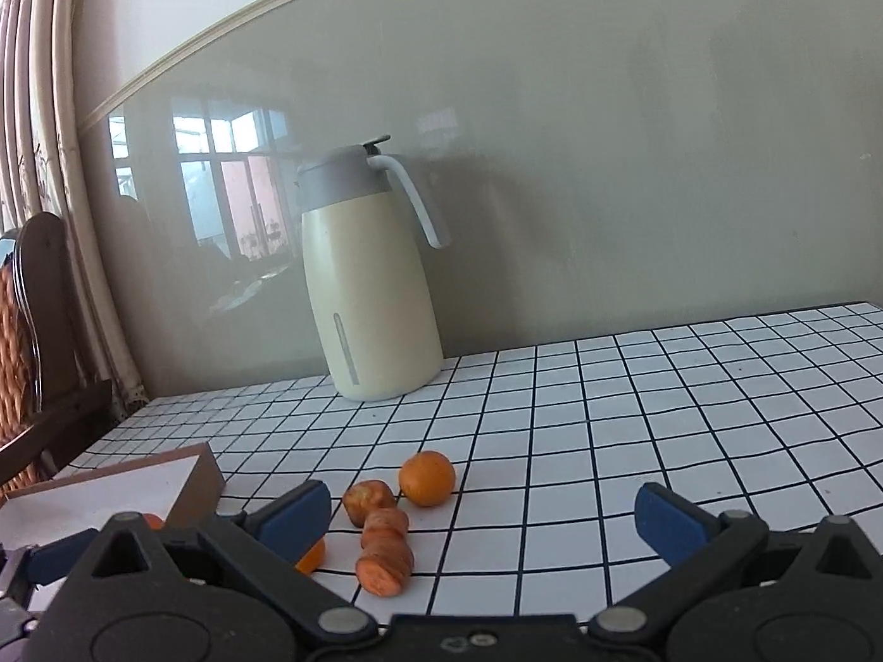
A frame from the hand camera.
Comparing the orange at (426, 476) and the grey lid, the physically smaller object is the orange.
The move from the cream thermos jug at (367, 285) to the grey lid at (342, 176) in camera left/right, up/down and forward/back is 2.4cm to the left, 10.8cm up and 3.1cm back.
The grey lid is the target; the vertical direction the orange at (426, 476) needs to travel in the image is up.
toward the orange at (426, 476), the camera-relative depth direction for the cream thermos jug: closer
